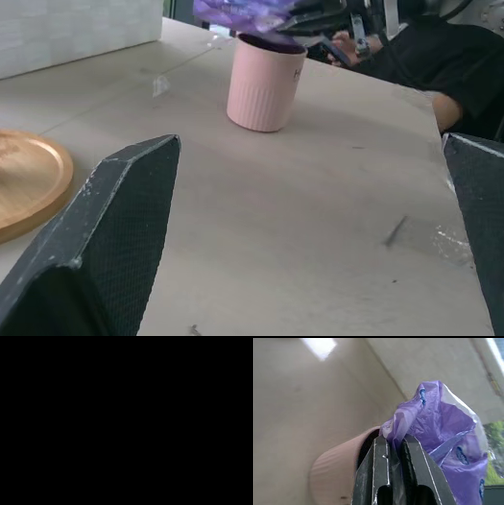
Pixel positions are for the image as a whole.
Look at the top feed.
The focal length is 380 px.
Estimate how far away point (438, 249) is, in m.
0.316
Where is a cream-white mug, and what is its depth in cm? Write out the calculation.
Location: (264, 84)
Opposite edges: (231, 76), (295, 92)
Size in pixels = √((295 − 231)² + (92 − 76)²) = 66 px
Actual size ≈ 7.3 cm
Depth = focal length × actual size ÷ size in pixels = 380 × 7.3 ÷ 66 = 42.0 cm
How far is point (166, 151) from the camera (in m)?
0.090
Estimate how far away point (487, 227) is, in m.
0.082
